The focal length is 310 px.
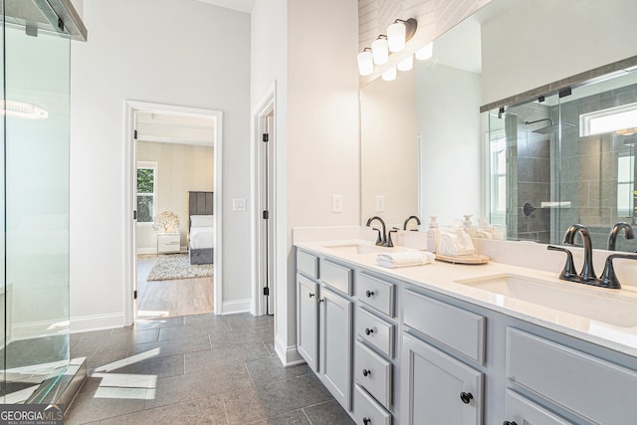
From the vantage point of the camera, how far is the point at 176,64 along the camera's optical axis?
10.8 ft

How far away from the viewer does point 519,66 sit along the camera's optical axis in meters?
1.41

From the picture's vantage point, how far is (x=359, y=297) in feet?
5.04

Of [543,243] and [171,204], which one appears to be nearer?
[543,243]

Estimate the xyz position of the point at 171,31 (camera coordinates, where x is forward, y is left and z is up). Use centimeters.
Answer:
(328, 156, 192)

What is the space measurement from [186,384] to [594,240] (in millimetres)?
2370

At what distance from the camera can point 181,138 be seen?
7020 mm

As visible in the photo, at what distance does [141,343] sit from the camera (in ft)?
8.80

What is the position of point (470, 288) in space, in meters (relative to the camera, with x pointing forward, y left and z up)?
(1.05, -0.52, -0.26)

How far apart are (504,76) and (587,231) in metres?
0.81

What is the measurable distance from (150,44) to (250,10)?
1155mm

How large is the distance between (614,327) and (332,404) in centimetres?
157

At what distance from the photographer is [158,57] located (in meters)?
3.23

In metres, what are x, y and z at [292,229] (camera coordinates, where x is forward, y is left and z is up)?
(2.32, 0.20, -0.13)

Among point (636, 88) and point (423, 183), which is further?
point (423, 183)

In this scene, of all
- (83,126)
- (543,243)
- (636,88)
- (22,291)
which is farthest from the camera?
(83,126)

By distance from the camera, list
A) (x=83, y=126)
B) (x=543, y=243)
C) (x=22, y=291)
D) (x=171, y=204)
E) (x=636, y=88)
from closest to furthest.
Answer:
(x=636, y=88) < (x=543, y=243) < (x=22, y=291) < (x=83, y=126) < (x=171, y=204)

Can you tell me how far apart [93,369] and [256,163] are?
2241mm

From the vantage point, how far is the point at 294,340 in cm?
233

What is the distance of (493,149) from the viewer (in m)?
1.54

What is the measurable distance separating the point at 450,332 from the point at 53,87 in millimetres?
2577

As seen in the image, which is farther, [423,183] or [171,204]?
[171,204]

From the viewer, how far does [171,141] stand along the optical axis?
26.2 feet
